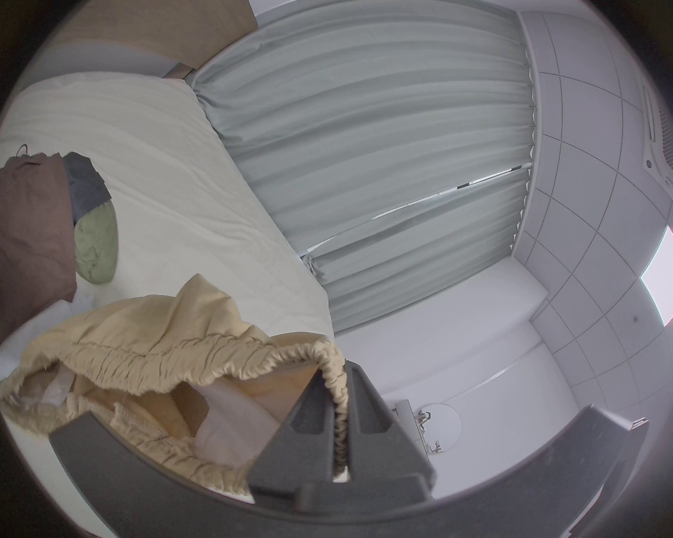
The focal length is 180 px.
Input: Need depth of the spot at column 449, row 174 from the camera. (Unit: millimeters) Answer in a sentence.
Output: Measured from the camera, the spot at column 449, row 174 is 1181 mm away.
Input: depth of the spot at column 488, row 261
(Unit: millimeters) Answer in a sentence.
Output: The spot at column 488, row 261 has a depth from the camera of 1960 mm.
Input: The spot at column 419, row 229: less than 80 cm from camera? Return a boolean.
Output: False
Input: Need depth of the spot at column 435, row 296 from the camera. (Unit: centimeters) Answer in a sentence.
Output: The spot at column 435, row 296 lies at roughly 215.1 cm from the camera.
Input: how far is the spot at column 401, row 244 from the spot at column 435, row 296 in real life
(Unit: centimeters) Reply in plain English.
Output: Straight-line distance, the spot at column 435, row 296 to the spot at column 401, row 244: 111.2 cm.
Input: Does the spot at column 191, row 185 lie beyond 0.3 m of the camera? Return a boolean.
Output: True
